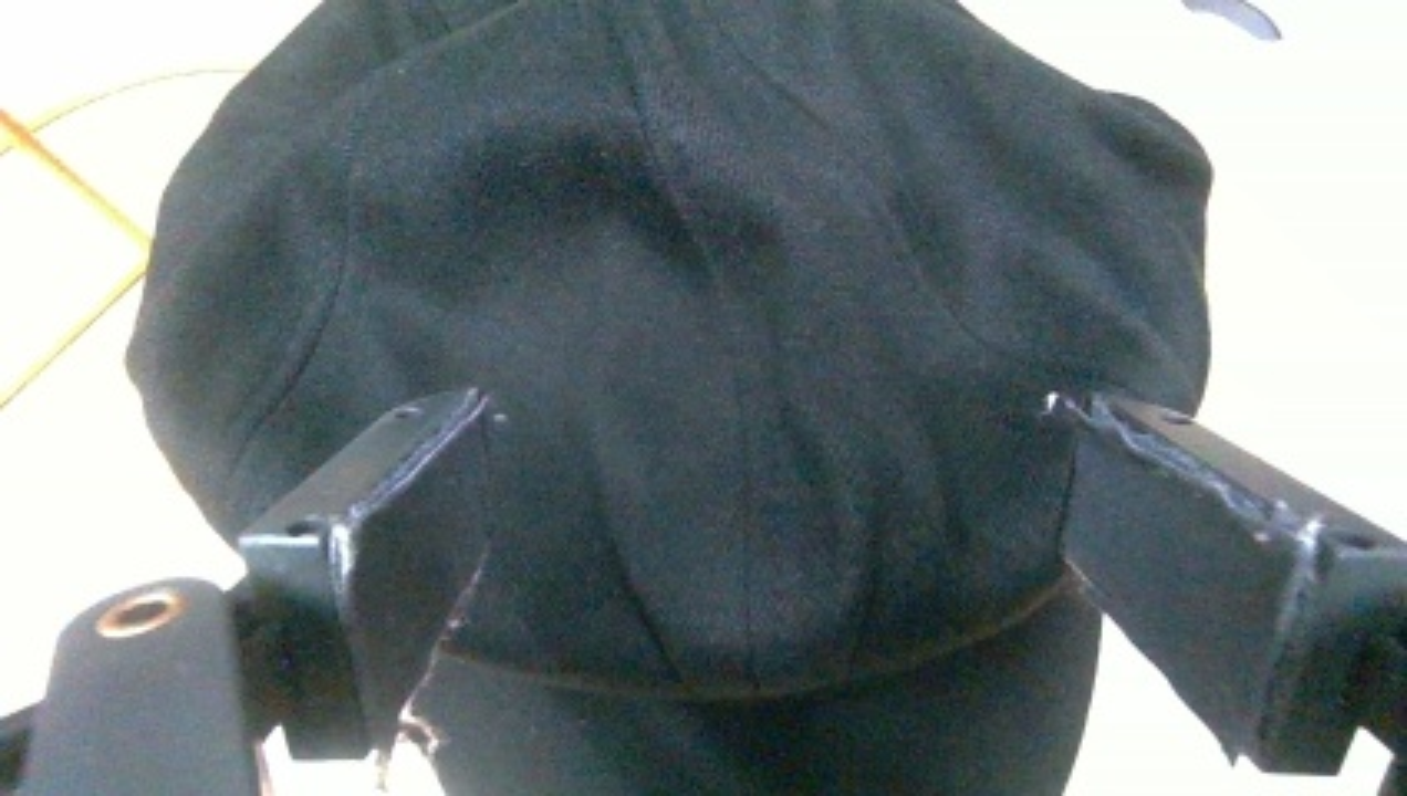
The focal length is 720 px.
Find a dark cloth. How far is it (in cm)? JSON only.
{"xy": [768, 230], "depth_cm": 13.2}
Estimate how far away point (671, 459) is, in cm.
12.2
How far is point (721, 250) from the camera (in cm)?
13.2
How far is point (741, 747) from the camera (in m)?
0.13
